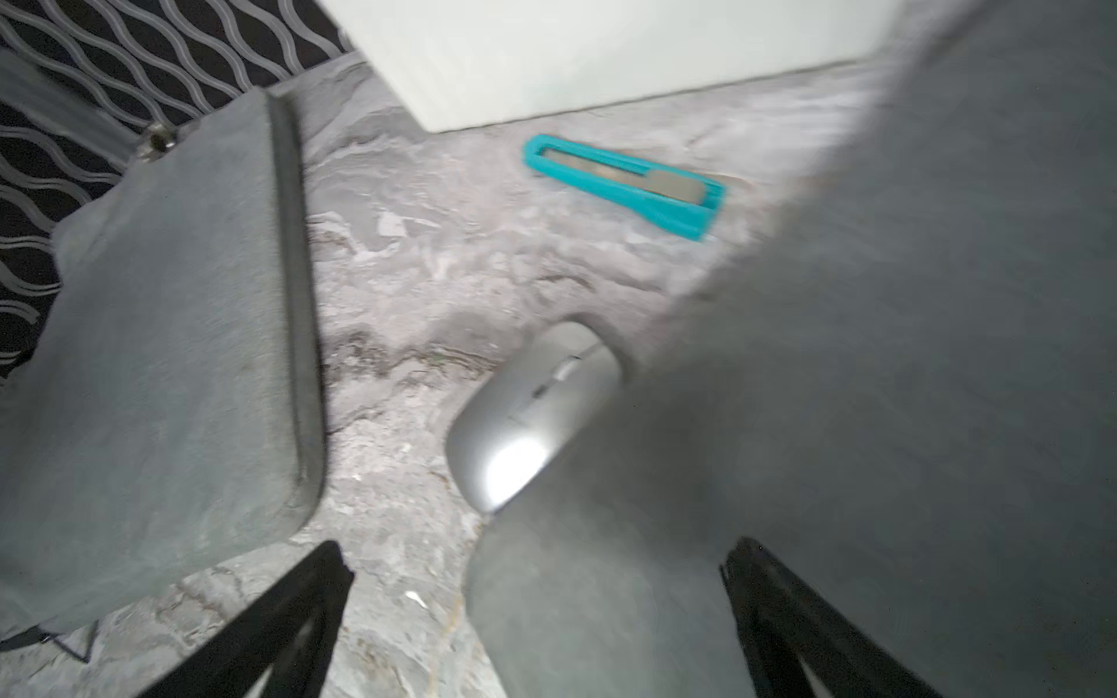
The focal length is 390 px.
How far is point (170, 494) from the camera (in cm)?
26.5
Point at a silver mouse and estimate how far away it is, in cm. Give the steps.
Location: (556, 381)
Edges: (456, 485), (598, 337)
Size in pixels = sqrt((598 - 456)**2 + (485 - 337)**2) = 205 px
Actual size ~ 10.5 cm
Depth = focal length * actual size / size in pixels = 390 * 10.5 / 205 = 20.0 cm
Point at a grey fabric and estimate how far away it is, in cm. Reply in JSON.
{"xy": [160, 425], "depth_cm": 29.0}
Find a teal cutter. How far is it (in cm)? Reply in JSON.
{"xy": [676, 197], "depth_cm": 21.8}
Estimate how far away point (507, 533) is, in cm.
17.8
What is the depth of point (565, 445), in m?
0.183
